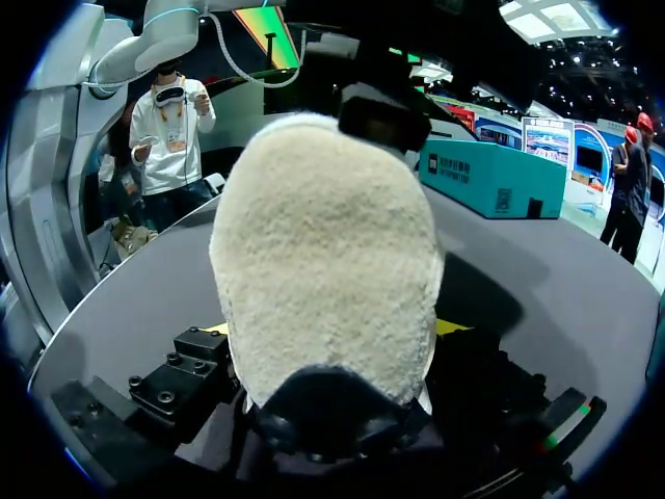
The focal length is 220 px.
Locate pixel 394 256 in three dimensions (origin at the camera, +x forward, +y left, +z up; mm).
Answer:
(53, -14, -4)

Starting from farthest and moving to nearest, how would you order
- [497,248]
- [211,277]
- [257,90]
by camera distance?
[257,90], [497,248], [211,277]

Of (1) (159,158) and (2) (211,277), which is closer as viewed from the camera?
(2) (211,277)

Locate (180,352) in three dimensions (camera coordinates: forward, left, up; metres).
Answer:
(0.062, 0.063, -0.045)

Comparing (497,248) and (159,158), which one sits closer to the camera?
(497,248)

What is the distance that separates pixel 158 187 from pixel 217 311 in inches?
43.91

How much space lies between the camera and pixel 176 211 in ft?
3.134

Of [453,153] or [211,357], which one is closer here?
[211,357]

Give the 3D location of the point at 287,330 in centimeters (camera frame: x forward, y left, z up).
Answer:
(5.1, 1.3, -2.3)

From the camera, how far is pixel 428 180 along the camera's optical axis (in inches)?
23.08

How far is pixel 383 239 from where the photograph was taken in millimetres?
53

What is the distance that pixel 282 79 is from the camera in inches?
81.91

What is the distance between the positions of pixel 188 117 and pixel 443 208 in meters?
1.263

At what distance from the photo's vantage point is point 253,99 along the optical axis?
6.960ft

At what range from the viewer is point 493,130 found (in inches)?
154.17

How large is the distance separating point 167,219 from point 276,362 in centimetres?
128.9

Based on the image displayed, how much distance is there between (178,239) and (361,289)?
1.198ft

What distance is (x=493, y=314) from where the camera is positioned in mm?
138

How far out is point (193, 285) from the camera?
187 mm

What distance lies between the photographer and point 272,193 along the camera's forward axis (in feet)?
0.169

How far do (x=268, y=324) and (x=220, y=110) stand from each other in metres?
2.995

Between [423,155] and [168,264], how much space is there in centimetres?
67.5

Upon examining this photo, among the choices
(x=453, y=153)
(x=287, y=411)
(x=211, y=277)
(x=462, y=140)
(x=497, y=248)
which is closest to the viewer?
(x=287, y=411)
